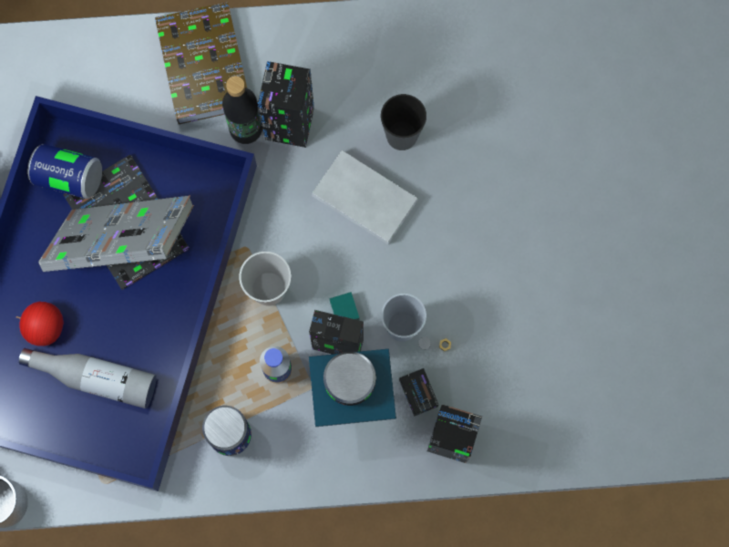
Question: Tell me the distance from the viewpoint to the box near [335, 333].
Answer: 2.45 meters.

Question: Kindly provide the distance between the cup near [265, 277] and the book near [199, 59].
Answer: 0.41 meters.

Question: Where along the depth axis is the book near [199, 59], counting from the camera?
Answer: 2.70 meters.

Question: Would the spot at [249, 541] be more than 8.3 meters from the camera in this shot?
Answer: Nope.

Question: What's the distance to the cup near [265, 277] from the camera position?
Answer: 2.64 meters.

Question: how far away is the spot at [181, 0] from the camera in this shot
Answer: 3.67 meters.

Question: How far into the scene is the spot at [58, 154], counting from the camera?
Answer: 2.61 meters.

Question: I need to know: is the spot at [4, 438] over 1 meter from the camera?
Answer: Yep.

